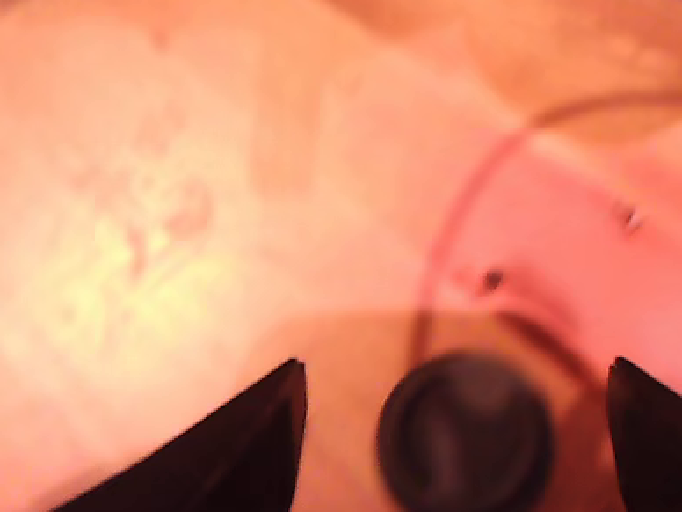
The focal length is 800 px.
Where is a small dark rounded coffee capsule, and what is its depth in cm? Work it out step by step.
Position in the image: (442, 463)
Edge pixels: (378, 446), (552, 446)
Size in the image = 552 − 378 = 174 px
Physical size ≈ 4.1 cm
Distance = focal length × physical size ÷ size in the image = 800 × 4.1 ÷ 174 = 18.9 cm
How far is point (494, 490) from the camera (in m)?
0.183
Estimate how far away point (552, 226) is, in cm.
21.4
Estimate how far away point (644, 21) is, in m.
0.239
